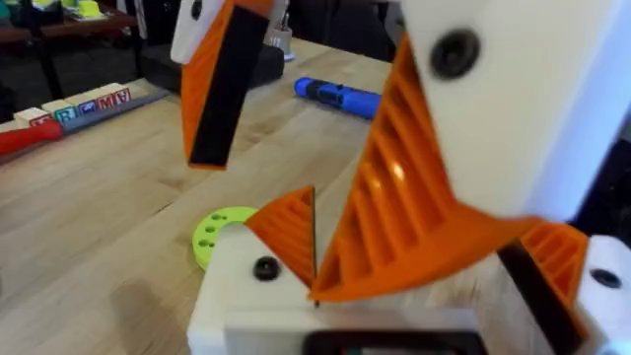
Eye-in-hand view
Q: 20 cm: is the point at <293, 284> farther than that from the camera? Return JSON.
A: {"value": false}
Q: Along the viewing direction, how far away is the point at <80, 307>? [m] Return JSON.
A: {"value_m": 0.305}
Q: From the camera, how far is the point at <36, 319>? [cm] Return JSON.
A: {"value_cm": 29.2}
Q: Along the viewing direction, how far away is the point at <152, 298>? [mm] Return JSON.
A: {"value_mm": 318}
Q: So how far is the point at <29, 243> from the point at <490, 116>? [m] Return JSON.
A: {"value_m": 0.429}
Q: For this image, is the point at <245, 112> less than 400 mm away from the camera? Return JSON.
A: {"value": false}
